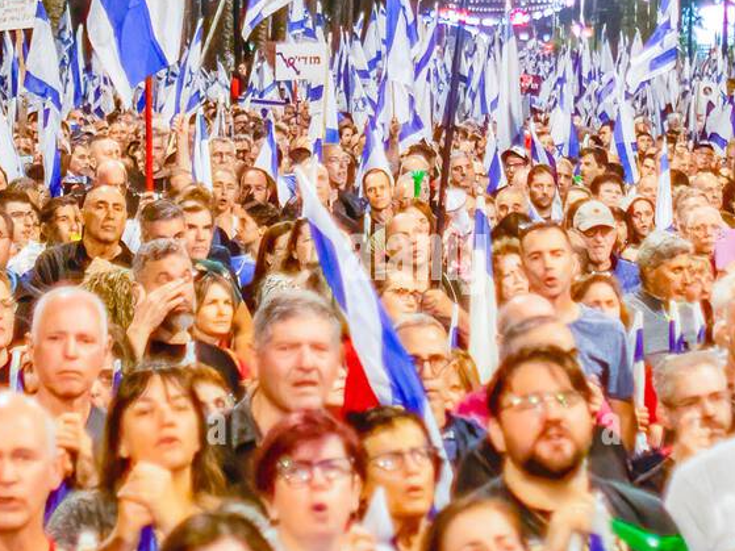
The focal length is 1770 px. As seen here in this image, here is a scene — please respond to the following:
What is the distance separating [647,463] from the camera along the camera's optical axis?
543 cm

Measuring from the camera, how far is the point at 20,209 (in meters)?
8.03

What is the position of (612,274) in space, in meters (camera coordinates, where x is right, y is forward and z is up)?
(1.03, 7.47, 0.01)

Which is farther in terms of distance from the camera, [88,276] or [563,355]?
[88,276]

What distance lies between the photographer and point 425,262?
24.9 feet

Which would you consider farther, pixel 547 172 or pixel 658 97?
pixel 658 97

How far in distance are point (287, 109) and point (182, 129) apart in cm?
782

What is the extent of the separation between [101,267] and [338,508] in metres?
2.85

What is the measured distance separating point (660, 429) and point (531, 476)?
75.7 inches

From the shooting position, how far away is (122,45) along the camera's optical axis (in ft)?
23.6

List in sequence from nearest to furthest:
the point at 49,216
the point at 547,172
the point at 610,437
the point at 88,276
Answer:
the point at 610,437, the point at 88,276, the point at 49,216, the point at 547,172

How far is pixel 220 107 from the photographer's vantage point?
56.1ft

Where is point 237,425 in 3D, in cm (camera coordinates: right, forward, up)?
(-37, 500, -42)

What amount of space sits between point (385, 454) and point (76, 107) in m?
15.5

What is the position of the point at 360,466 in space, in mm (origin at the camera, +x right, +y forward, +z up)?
(-15, 4019, -433)

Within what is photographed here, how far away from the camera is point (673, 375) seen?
491cm

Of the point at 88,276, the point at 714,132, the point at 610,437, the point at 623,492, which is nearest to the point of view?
the point at 623,492

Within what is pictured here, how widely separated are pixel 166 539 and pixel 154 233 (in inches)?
125

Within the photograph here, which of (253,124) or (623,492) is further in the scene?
(253,124)

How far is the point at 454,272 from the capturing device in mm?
8456

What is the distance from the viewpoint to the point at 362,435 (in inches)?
174

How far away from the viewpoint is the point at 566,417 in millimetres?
4115

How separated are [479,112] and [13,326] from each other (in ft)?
36.1
